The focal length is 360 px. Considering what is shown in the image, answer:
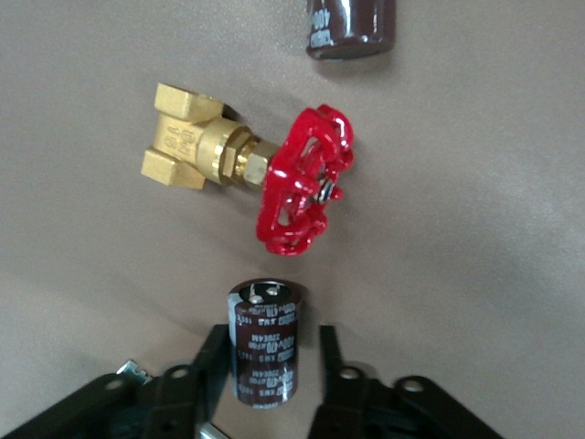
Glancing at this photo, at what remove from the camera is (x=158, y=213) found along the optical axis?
0.158m

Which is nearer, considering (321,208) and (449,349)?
(321,208)

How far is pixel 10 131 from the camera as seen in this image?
155mm

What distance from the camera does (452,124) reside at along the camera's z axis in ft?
0.443

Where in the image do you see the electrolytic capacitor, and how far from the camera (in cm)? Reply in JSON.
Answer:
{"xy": [266, 351], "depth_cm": 13.7}

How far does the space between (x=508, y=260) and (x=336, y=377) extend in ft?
0.290

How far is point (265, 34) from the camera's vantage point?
134 millimetres

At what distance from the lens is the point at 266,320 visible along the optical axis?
13.4 cm

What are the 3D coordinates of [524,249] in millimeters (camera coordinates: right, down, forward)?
(94, 11, 145)

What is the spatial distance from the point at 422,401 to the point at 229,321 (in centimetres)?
7.8

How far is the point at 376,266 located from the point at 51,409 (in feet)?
0.398

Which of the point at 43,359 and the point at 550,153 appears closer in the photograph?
the point at 550,153

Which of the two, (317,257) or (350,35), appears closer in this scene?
(350,35)

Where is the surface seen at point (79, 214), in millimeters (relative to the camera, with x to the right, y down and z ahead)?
(-100, -4, 162)

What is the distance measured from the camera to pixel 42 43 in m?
0.143

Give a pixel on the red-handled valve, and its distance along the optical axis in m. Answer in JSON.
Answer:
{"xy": [275, 175], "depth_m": 0.098}

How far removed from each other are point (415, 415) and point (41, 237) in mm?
176

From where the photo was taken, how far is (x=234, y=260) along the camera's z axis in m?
0.160

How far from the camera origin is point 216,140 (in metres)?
0.120
